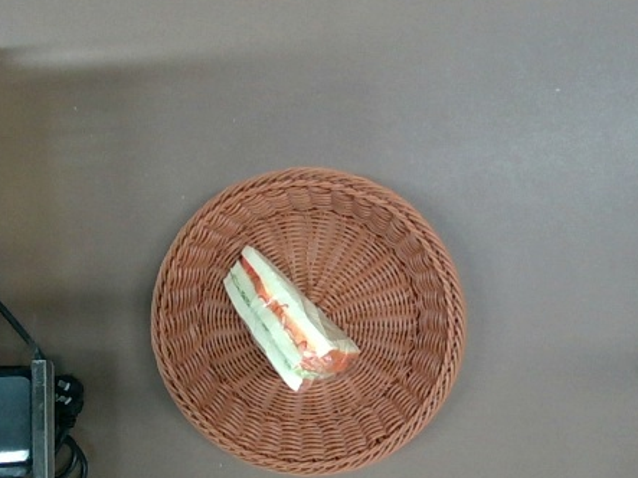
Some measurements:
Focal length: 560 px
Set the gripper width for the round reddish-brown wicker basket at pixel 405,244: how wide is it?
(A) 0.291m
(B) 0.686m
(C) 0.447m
A
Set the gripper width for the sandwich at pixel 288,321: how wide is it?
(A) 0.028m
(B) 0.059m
B
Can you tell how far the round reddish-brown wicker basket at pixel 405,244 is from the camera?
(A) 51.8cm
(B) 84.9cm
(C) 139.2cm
A
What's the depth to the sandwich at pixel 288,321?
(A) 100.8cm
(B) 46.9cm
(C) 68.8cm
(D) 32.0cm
B
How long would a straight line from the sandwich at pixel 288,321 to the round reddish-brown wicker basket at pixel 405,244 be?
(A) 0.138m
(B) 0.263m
A
